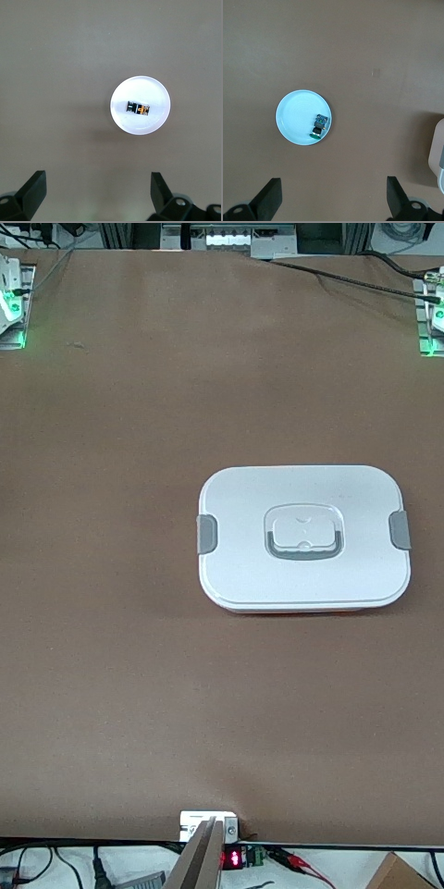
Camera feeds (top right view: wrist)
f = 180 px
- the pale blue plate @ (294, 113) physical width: 18.7 cm
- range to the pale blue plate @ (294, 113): 60.3 cm
